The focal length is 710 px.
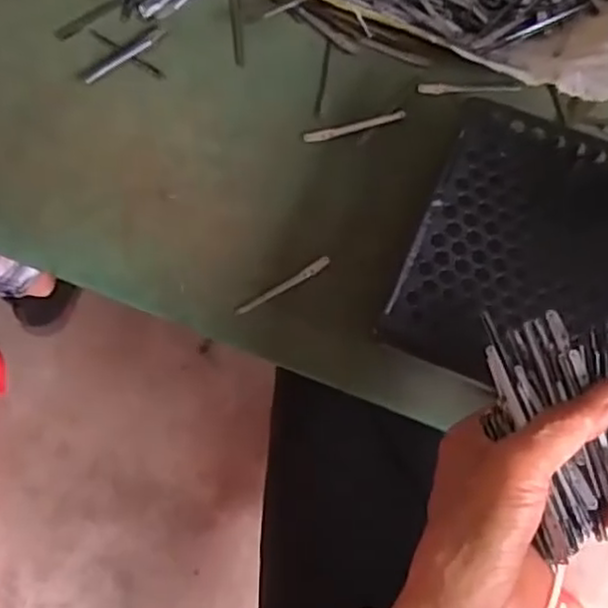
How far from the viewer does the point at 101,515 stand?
1016 millimetres

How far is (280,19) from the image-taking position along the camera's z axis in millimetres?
499

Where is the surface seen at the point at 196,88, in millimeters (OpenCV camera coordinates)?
(-73, -147, 493)

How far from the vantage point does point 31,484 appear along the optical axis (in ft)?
3.377

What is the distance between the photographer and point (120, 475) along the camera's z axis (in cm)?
103.0

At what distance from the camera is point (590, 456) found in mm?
307

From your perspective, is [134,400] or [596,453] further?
[134,400]

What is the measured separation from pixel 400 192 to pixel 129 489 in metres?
0.726

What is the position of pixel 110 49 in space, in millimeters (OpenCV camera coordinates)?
(-135, -178, 508)

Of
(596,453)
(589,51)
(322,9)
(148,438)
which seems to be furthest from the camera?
(148,438)

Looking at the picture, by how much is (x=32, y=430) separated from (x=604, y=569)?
2.732 ft

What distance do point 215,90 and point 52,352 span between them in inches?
27.13

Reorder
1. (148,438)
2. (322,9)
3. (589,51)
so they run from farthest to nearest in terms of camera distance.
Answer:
1. (148,438)
2. (322,9)
3. (589,51)

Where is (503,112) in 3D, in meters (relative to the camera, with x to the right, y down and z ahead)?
(0.112, -0.107, 0.400)

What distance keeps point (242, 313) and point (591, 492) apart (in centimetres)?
23.3

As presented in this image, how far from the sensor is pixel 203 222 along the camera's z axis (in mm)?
473

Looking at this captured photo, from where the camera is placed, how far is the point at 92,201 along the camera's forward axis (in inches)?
19.12

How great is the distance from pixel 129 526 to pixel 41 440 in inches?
7.25

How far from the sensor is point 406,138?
468mm

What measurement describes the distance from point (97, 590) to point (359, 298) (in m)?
0.751

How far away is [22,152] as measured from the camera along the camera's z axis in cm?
49.6

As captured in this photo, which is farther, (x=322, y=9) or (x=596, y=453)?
(x=322, y=9)

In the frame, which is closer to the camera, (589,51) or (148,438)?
(589,51)
